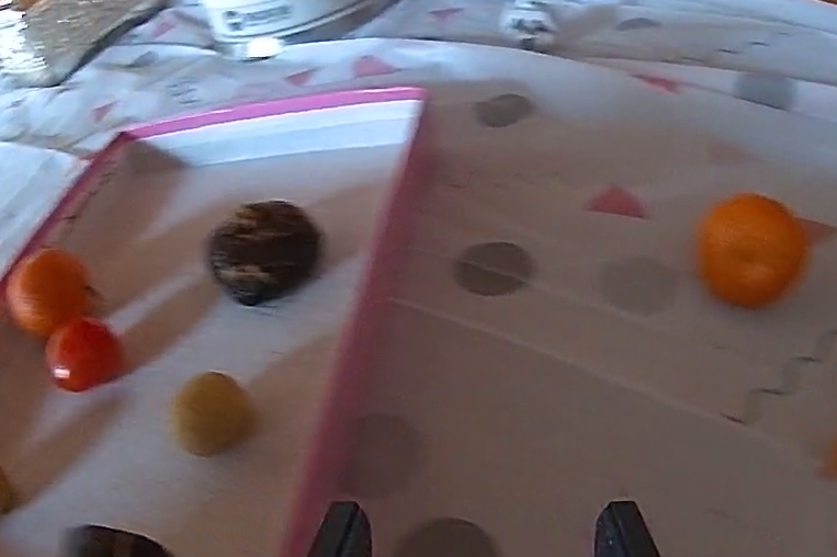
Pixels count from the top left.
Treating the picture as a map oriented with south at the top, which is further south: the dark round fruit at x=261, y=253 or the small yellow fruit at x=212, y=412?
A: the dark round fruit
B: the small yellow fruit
A

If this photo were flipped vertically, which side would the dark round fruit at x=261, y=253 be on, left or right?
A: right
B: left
B

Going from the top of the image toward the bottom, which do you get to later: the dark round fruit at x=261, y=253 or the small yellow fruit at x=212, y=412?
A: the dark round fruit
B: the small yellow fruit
B

